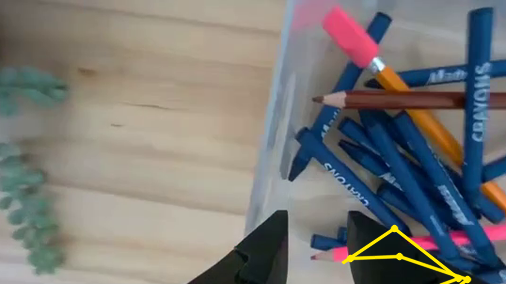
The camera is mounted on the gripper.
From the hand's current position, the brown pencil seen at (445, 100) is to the right.
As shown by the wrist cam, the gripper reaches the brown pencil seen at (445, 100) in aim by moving up.
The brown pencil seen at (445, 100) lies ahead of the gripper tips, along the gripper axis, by 34 mm.
